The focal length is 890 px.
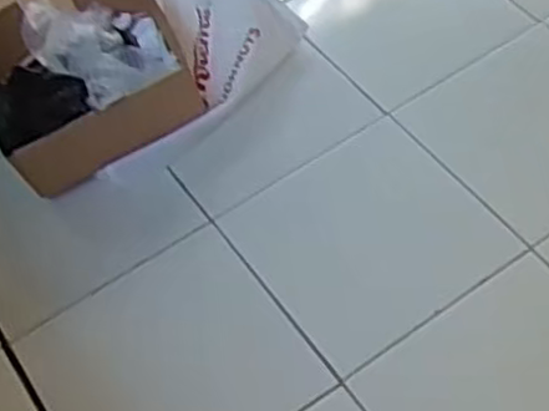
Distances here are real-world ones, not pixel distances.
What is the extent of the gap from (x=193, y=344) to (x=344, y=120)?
40.7 cm

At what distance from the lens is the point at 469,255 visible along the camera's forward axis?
1318mm

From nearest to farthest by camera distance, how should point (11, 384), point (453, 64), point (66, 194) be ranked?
point (11, 384), point (66, 194), point (453, 64)

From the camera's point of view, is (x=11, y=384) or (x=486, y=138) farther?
(x=486, y=138)

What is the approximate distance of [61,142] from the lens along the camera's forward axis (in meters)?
1.217

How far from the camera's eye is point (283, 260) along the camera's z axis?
123.1 cm

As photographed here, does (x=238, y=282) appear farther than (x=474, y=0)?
No

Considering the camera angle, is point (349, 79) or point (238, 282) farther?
point (349, 79)

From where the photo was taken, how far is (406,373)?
1027 millimetres

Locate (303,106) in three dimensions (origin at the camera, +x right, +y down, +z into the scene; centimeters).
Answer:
(4.3, -14.6, 131.7)

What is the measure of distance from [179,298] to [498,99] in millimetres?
577

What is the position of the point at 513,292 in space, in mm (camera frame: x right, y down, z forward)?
(290, 105, 1056)

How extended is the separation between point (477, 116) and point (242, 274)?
0.448m

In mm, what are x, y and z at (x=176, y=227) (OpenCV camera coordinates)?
(-133, 30, 1218)

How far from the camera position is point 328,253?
1.261 meters

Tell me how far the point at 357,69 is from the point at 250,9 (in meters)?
0.183

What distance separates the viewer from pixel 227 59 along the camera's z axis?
4.325 feet

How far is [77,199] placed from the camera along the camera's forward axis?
124.4 centimetres

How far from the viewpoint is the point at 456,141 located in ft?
4.324

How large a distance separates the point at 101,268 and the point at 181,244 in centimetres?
10.8

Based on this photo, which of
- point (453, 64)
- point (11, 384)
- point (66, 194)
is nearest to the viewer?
point (11, 384)

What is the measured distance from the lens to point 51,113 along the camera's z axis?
1.220 m

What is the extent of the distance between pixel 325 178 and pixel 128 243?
0.967 ft
